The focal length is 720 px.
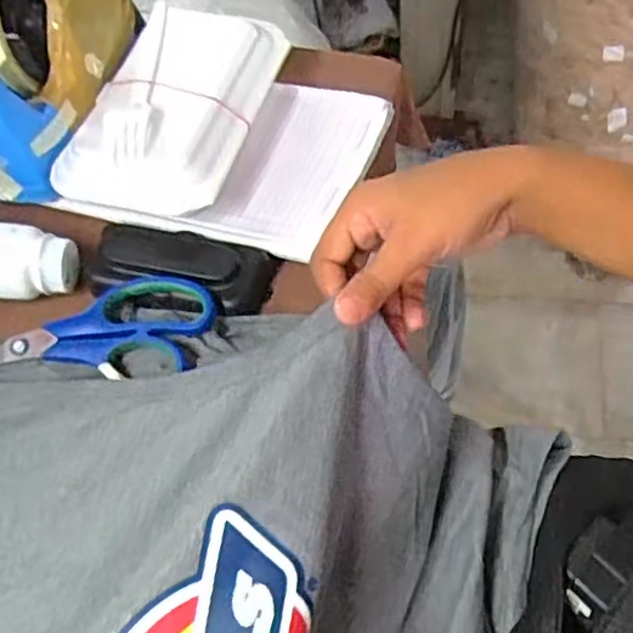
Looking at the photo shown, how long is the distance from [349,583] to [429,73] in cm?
166.9

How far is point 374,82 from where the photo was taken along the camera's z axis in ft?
1.843

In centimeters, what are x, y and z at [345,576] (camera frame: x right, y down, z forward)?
(1.7, 14.7, 39.8)

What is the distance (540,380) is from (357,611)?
1.030 metres

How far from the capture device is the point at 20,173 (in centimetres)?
48.8

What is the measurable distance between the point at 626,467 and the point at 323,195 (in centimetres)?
28.8

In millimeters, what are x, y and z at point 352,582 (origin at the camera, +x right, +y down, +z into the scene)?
(21, 152, 402)

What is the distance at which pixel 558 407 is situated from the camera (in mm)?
1348

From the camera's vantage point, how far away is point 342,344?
14.92 inches

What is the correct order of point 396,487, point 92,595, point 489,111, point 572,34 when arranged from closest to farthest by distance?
point 92,595 → point 396,487 → point 572,34 → point 489,111

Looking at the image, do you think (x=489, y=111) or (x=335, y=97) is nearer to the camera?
(x=335, y=97)

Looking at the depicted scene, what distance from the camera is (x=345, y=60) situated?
0.560 meters

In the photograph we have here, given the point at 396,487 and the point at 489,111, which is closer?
the point at 396,487

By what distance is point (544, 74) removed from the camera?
126.4cm

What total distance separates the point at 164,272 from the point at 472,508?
24.2cm

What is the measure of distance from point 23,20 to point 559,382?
110.2 cm

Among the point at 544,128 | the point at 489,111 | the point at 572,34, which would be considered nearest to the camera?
the point at 572,34

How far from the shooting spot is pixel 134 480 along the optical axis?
37.3cm

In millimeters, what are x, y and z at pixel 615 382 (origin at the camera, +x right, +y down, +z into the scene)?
(560, 123, 1307)

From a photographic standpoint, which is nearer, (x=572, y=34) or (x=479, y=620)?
(x=479, y=620)

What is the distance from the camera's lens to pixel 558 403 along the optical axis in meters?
1.347

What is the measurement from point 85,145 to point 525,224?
10.52 inches

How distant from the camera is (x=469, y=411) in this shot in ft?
4.537
